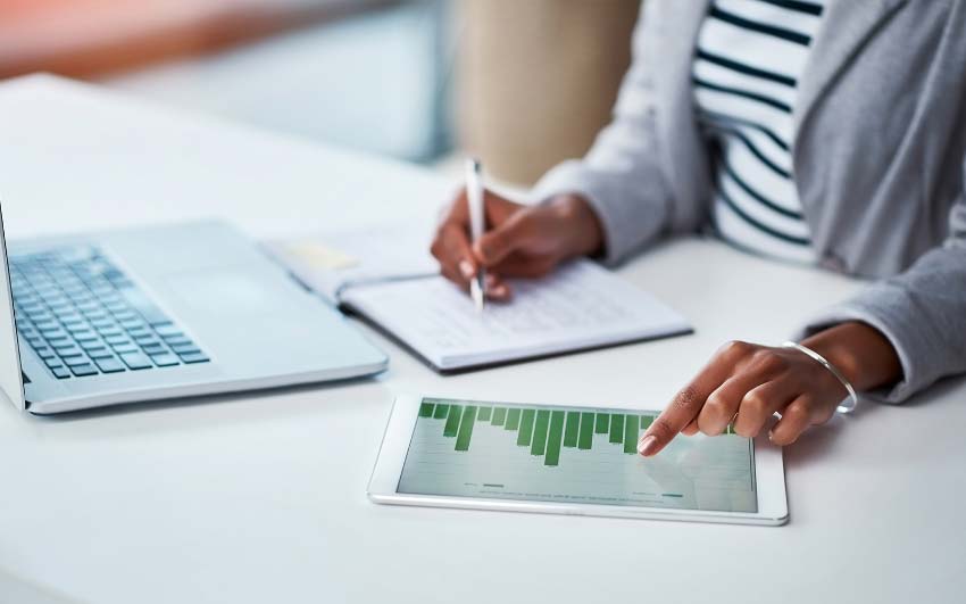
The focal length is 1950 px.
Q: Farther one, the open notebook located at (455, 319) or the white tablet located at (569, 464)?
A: open notebook
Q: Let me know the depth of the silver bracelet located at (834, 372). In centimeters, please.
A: 113.7
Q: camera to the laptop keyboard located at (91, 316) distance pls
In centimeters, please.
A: 120.9
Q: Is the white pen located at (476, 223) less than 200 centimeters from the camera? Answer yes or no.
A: Yes.
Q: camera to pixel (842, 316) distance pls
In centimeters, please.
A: 118.2
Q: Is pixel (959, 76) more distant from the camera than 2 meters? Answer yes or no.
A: No.
